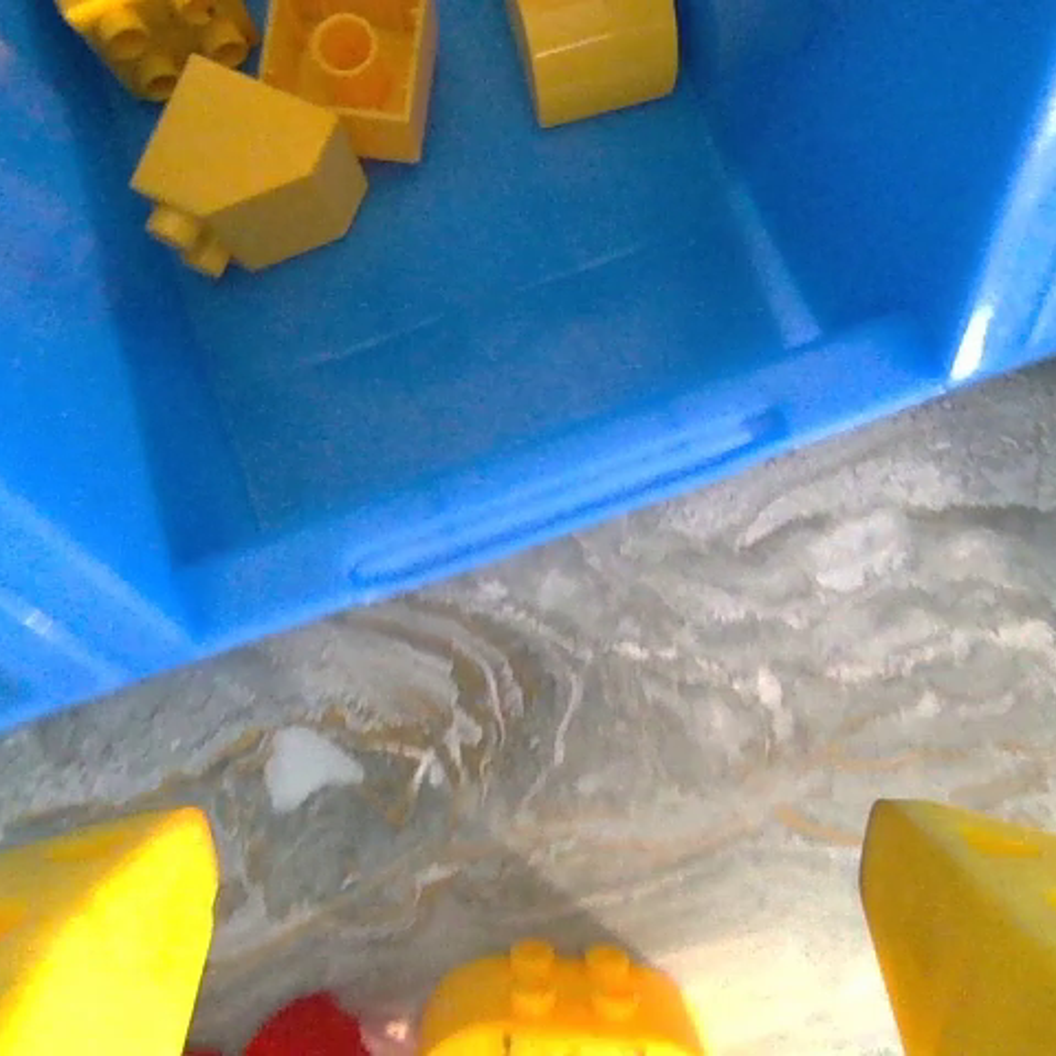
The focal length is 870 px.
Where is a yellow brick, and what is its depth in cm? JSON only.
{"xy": [555, 1013], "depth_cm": 16.5}
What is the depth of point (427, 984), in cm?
19.1
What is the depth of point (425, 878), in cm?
19.2
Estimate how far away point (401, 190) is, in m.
0.20
